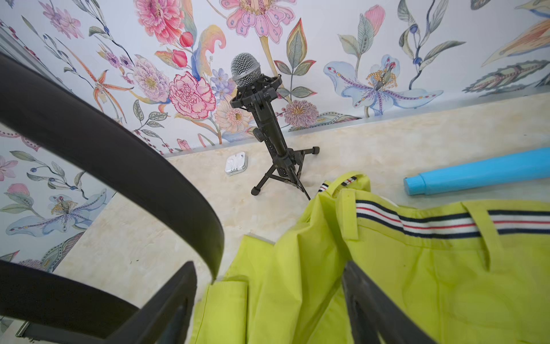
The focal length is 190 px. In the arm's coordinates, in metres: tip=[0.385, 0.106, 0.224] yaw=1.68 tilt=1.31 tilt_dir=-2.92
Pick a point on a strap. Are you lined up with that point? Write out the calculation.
Strap: at (495, 258)
Where the gripper would land if lowered vertically: (336, 342)
Offset right in the image ≈ 0.155 m
Offset up in the image ≈ 0.037 m
Image right, in the arm's axes = (cos(yaw), sin(yaw)) = (cos(1.68), sin(1.68)) = (-0.109, 0.994)
Image up, in the arm's axes = (-sin(yaw), cos(yaw)) = (-0.994, -0.109)
Move = offset right * image right + offset up * image up = 0.155 * (-0.109, 0.994) + 0.037 * (-0.994, -0.109) = (-0.054, 0.150) m
Goal = tip + move = (0.385, 0.106) + (-0.054, 0.150) = (0.331, 0.256) m
Distance to move = sqrt((-0.054)^2 + 0.150^2) = 0.159 m
Lined up (within 0.02 m)? 0.159 >= 0.02, so no
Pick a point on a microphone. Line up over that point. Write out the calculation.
Microphone: at (247, 79)
Where the gripper would land if lowered vertically: (336, 342)
Offset right in the image ≈ -0.040 m
Offset up in the image ≈ 0.275 m
Image right, in the arm's axes = (cos(yaw), sin(yaw)) = (cos(1.68), sin(1.68)) = (-0.109, 0.994)
Image up, in the arm's axes = (-sin(yaw), cos(yaw)) = (-0.994, -0.109)
Move = offset right * image right + offset up * image up = -0.040 * (-0.109, 0.994) + 0.275 * (-0.994, -0.109) = (-0.269, -0.070) m
Goal = tip + move = (0.385, 0.106) + (-0.269, -0.070) = (0.116, 0.036) m
Distance to move = sqrt((-0.269)^2 + (-0.070)^2) = 0.278 m
Lined up already (within 0.02 m)? 0.278 >= 0.02, so no
